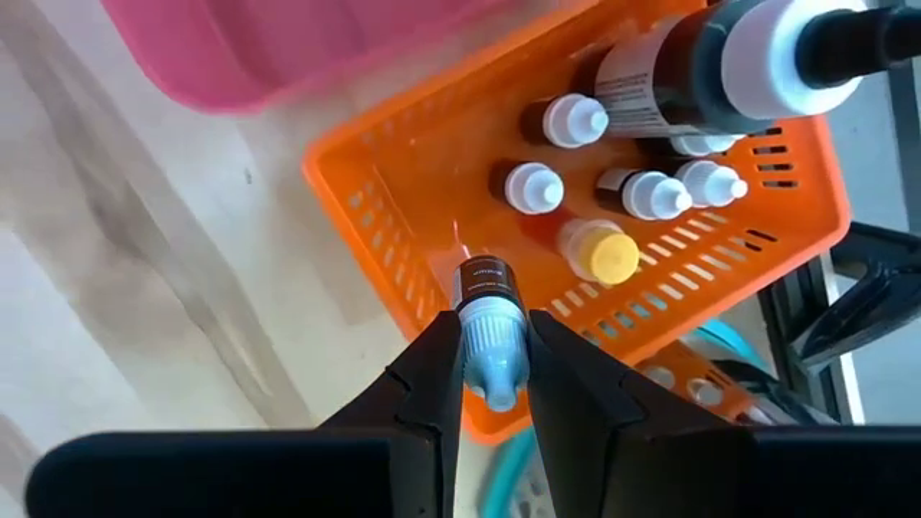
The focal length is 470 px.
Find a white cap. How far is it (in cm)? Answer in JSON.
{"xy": [577, 121], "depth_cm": 14.9}
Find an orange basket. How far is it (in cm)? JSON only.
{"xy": [397, 170], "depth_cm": 18.5}
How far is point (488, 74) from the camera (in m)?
0.145
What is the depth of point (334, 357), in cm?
20.1
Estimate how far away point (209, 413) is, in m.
0.196
